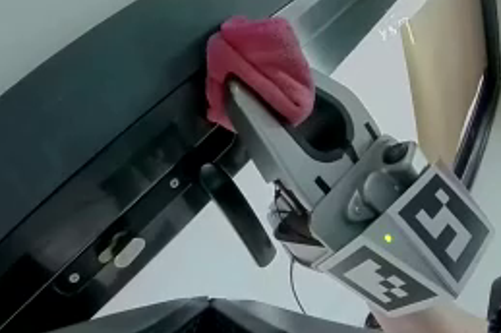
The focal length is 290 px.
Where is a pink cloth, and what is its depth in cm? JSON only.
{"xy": [260, 64], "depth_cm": 18.6}
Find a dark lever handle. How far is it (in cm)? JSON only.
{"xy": [236, 215], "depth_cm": 23.2}
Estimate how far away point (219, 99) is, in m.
0.204
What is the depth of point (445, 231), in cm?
13.5
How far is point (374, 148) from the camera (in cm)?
19.2
